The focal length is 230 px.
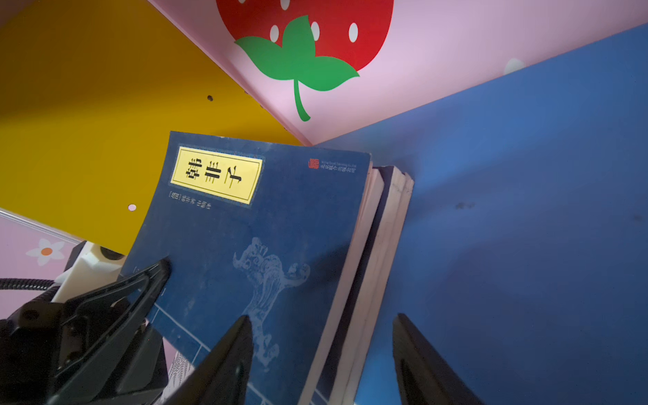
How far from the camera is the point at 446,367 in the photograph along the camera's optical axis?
6.7cm

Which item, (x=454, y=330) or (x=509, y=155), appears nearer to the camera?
(x=454, y=330)

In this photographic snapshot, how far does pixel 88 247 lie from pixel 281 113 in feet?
0.78

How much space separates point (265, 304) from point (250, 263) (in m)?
0.02

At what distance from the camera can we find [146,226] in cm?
19.5

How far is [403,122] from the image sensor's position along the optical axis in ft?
0.67

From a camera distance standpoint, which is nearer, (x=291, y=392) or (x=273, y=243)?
(x=291, y=392)

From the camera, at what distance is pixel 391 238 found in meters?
0.14

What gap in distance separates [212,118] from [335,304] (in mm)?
232

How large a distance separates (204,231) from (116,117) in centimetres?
14.1

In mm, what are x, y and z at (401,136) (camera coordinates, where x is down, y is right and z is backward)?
(-53, 66, -196)

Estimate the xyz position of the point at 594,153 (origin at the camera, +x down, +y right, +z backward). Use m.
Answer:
(-0.020, 0.116, -0.099)

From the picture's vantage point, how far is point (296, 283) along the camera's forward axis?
118mm

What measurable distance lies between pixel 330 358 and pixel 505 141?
5.68 inches

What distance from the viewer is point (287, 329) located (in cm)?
11.3

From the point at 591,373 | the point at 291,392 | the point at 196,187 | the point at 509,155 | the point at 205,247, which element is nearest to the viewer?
the point at 591,373

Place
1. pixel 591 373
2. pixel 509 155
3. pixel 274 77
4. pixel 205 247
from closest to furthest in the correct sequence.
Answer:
pixel 591 373 → pixel 509 155 → pixel 205 247 → pixel 274 77

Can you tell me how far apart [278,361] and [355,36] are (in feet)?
0.86

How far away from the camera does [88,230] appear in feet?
0.62

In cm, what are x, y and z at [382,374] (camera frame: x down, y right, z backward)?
(7.9, 2.8, -11.5)

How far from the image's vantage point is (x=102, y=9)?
19.7 centimetres

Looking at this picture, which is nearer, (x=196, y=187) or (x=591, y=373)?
(x=591, y=373)

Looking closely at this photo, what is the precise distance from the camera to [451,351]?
4.00 inches
